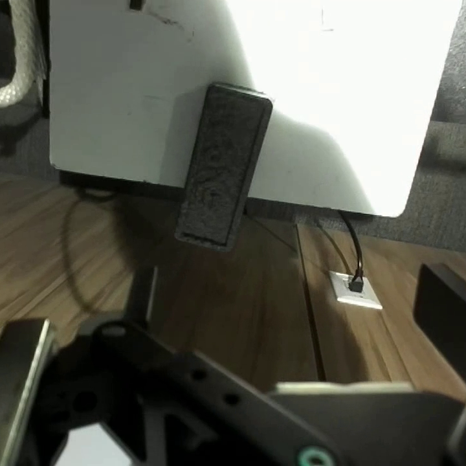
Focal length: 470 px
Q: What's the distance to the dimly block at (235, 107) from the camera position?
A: Around 35.9 cm
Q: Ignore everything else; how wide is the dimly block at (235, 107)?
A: Around 5.0 cm
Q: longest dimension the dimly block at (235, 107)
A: Around 12.9 cm
